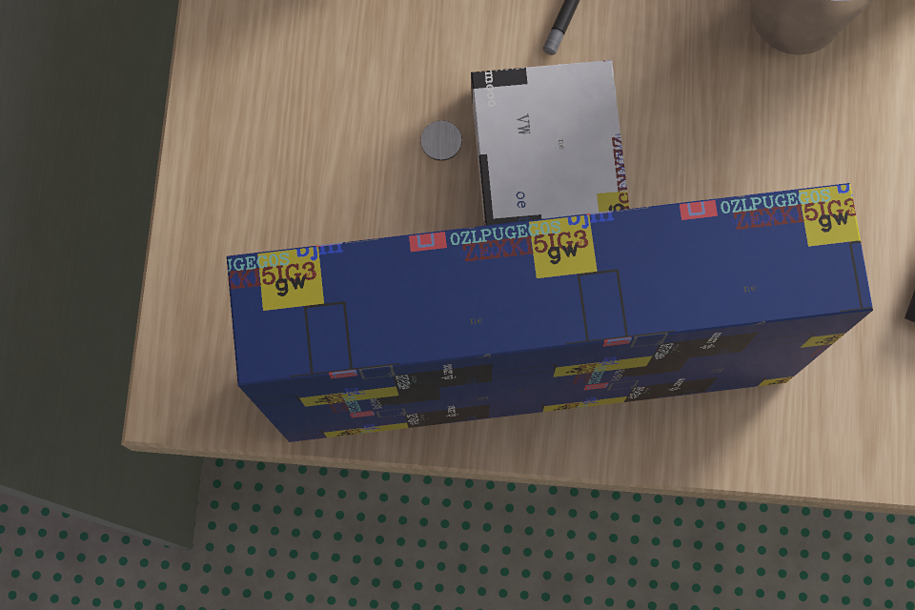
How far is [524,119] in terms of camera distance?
2.663 ft

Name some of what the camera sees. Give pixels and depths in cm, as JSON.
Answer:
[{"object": "coin", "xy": [441, 140], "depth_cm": 83.6}]

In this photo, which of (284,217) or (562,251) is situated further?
(284,217)

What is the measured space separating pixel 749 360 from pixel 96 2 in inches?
25.14

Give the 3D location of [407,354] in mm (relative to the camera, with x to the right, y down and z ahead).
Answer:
(-20, 20, 629)

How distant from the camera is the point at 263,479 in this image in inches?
67.57

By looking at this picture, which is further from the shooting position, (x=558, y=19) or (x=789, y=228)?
(x=558, y=19)

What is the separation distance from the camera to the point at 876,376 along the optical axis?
80.8cm

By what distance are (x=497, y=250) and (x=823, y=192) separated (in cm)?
13.8

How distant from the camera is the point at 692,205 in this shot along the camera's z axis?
64.1 cm

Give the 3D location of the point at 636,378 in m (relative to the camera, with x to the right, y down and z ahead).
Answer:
(0.085, 0.035, 0.734)

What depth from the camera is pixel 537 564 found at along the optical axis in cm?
169.4

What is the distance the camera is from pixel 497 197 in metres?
0.80

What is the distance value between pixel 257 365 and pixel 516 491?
1.11m

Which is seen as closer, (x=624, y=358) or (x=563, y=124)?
(x=624, y=358)

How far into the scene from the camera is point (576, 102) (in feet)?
2.67

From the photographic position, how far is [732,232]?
0.64m

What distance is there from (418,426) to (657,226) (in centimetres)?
21.5
